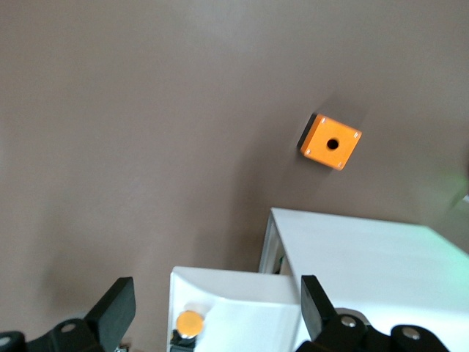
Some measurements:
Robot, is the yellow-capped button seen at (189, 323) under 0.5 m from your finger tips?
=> Yes.
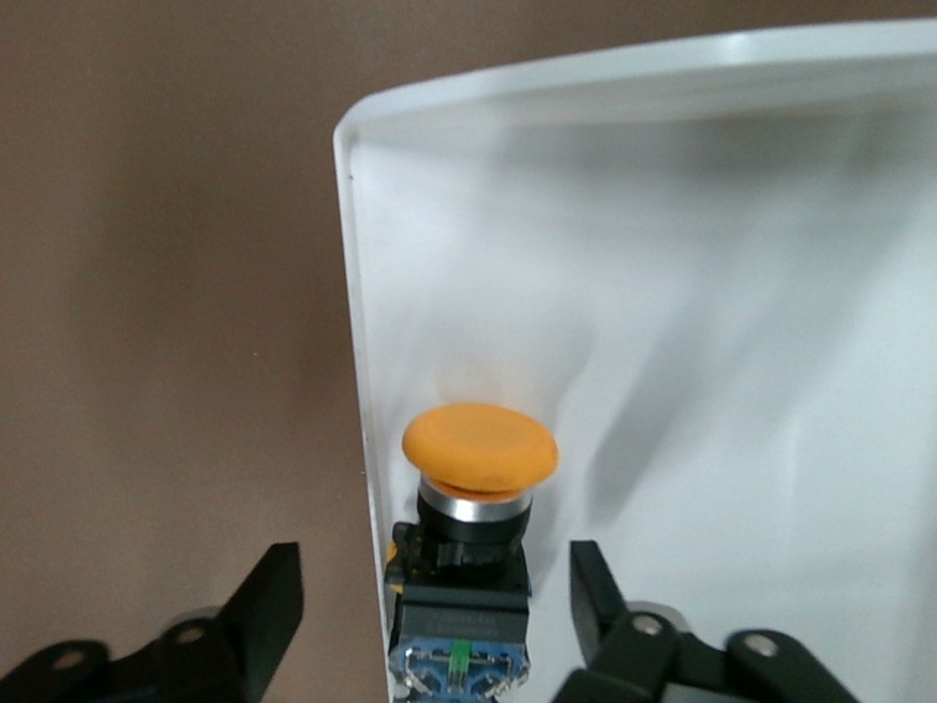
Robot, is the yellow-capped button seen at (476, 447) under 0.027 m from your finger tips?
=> No.
